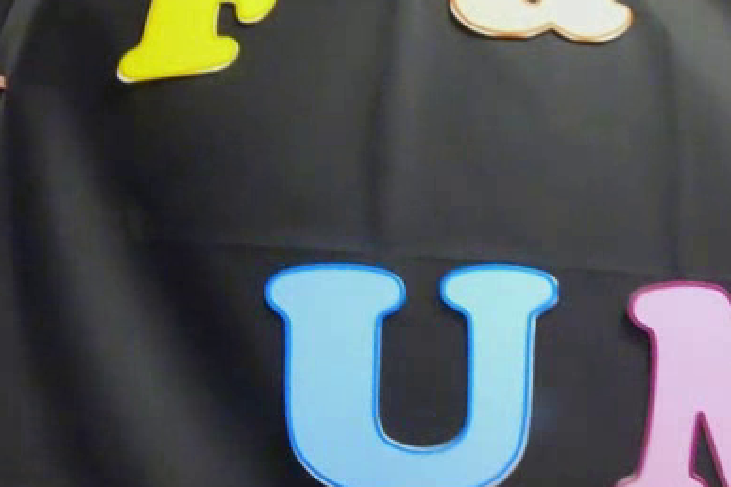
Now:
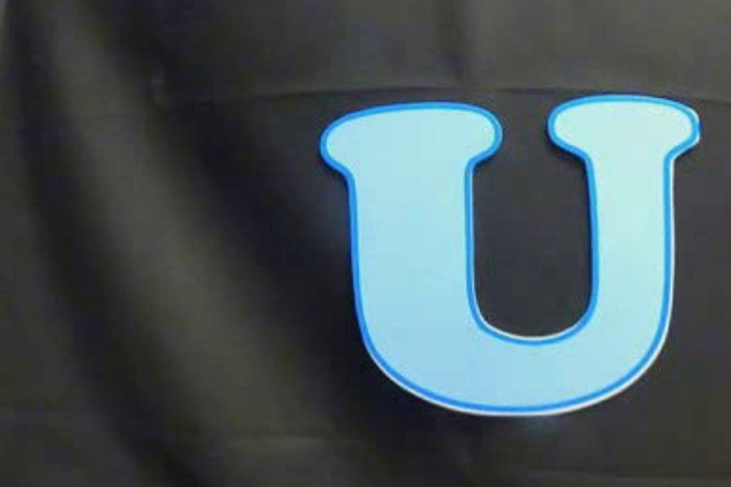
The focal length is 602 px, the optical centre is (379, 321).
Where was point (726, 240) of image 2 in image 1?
[574, 375]
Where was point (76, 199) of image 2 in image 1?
[59, 307]
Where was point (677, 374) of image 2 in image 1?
[540, 473]
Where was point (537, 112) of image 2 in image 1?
[434, 276]
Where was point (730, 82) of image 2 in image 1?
[588, 251]
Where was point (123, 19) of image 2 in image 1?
[106, 152]
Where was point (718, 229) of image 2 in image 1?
[568, 367]
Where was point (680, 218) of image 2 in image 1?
[539, 361]
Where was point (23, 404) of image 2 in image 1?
[0, 474]
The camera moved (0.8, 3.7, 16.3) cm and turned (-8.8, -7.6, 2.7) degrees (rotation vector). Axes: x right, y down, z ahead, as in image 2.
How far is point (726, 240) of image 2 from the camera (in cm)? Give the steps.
In image 1: (574, 375)
Lens distortion: too large to triangulate
Estimated depth ≈ 44.0 cm
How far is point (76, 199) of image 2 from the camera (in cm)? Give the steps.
In image 1: (59, 307)
Lens distortion: too large to triangulate
Estimated depth ≈ 59.9 cm
